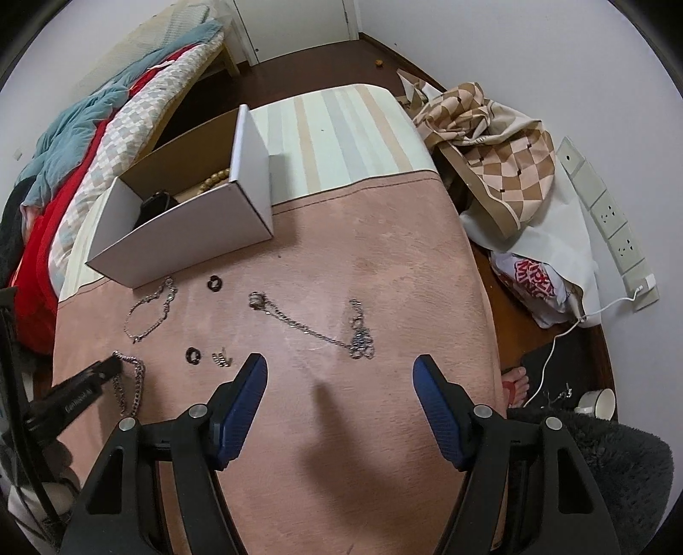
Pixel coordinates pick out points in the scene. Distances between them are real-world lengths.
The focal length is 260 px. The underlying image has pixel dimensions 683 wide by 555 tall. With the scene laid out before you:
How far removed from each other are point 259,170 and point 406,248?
13.5cm

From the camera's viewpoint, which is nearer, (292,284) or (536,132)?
(292,284)

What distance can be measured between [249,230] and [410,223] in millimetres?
123

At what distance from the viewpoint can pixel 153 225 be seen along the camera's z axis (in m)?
0.151

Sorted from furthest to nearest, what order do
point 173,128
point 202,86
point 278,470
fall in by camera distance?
1. point 202,86
2. point 173,128
3. point 278,470

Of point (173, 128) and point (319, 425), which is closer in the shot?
point (319, 425)

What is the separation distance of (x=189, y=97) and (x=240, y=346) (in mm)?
2334

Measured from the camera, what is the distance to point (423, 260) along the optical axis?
0.180 metres

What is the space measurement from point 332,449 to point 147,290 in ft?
0.732

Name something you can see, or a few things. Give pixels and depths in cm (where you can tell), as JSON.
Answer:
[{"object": "thin necklace", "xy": [362, 344]}, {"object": "checked bag", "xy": [499, 162], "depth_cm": 48.9}, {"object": "power strip", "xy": [606, 221]}, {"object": "cup", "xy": [595, 404]}]

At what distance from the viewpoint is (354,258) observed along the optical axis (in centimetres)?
18.8

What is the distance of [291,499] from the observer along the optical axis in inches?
5.19

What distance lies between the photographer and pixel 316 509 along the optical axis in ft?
0.417

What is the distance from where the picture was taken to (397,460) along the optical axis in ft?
0.442

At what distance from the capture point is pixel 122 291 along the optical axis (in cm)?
22.0

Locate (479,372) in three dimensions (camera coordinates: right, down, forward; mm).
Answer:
(90, 53, 147)

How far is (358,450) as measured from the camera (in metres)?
0.141

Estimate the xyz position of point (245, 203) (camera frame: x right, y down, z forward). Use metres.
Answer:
(-0.063, -0.058, 0.162)
